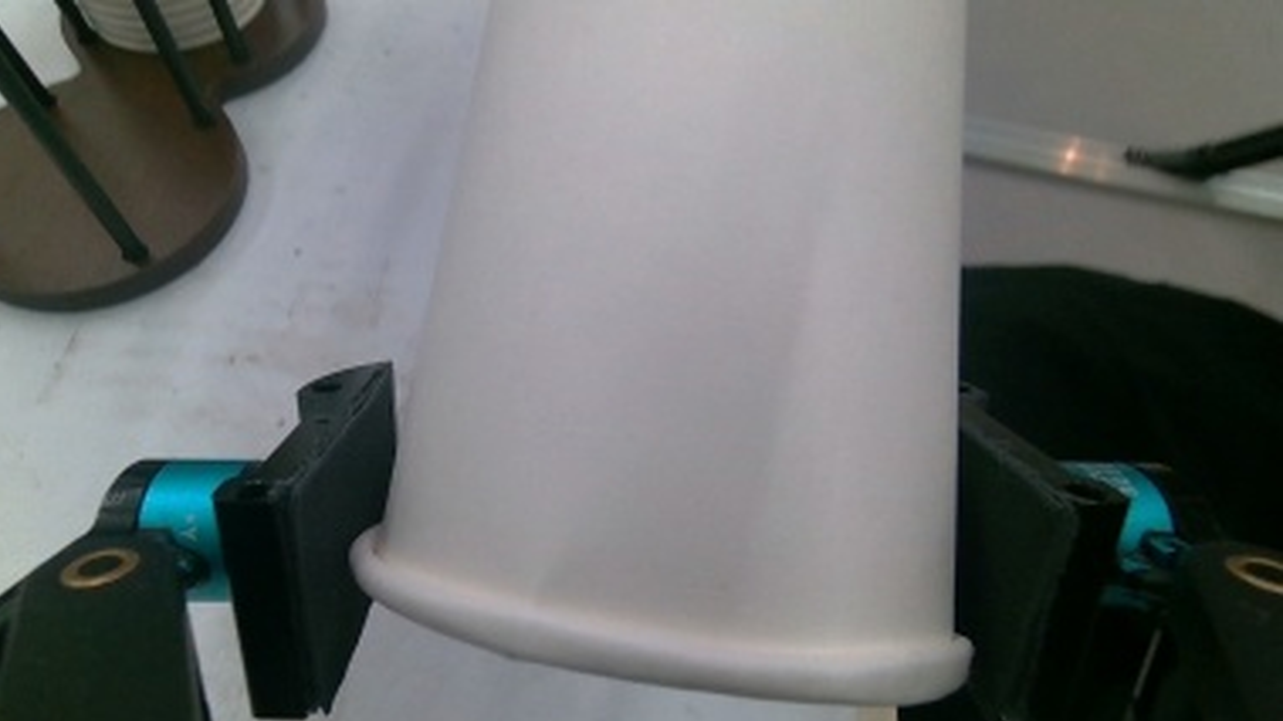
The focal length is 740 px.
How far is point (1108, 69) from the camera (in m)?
1.344
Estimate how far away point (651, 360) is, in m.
0.070
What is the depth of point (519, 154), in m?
0.078
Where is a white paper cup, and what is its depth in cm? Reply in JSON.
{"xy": [671, 512], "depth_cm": 6.8}
